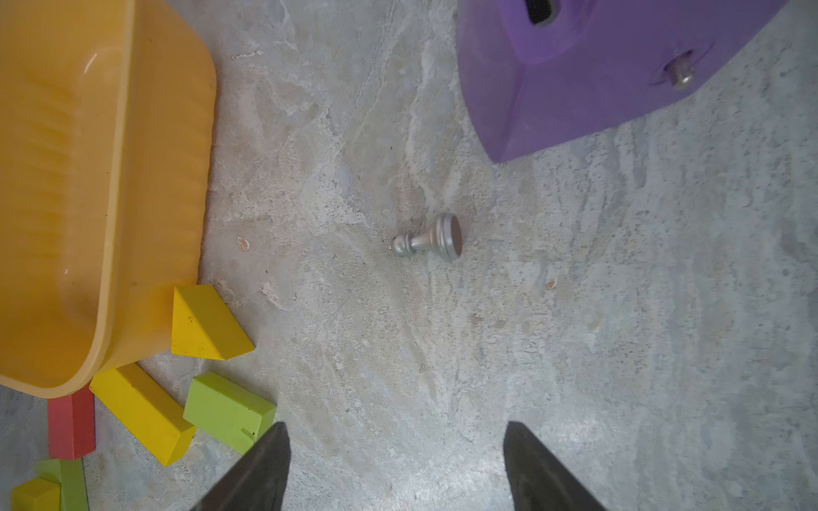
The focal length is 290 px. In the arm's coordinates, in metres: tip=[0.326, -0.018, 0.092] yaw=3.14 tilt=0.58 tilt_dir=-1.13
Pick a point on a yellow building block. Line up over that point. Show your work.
Yellow building block: at (208, 334)
Where the gripper would land: (435, 367)
Error right in the image ≈ -0.139 m
Error up in the image ≈ 0.017 m
Image right, in the arm's axes = (cos(yaw), sin(yaw)) = (cos(3.14), sin(3.14)) = (-1.000, 0.002)
Image up, in the arm's axes = (-sin(yaw), cos(yaw)) = (-0.002, -1.000)
Move = error right × image right + error up × image up = -0.139 × (-1.000, 0.002) + 0.017 × (-0.002, -1.000) = (0.139, -0.017) m
Target = tip + move = (0.326, -0.018) + (0.139, -0.017) = (0.465, -0.035) m
Length of the move = √(0.139² + (-0.017)²) = 0.140 m
Lined up before moving (within 0.02 m)? 0.140 ≥ 0.02, so no
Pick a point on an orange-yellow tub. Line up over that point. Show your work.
Orange-yellow tub: at (109, 75)
Where the gripper would land: (435, 367)
Error right in the image ≈ -0.271 m
Error up in the image ≈ 0.210 m
Image right, in the arm's axes = (cos(yaw), sin(yaw)) = (cos(3.14), sin(3.14)) = (-1.000, 0.002)
Image up, in the arm's axes = (-sin(yaw), cos(yaw)) = (-0.002, -1.000)
Move = error right × image right + error up × image up = -0.271 × (-1.000, 0.002) + 0.210 × (-0.002, -1.000) = (0.271, -0.211) m
Target = tip + move = (0.326, -0.018) + (0.271, -0.211) = (0.597, -0.229) m
Length of the move = √(0.271² + (-0.211)²) = 0.343 m
Lined up before moving (within 0.02 m)? 0.343 ≥ 0.02, so no
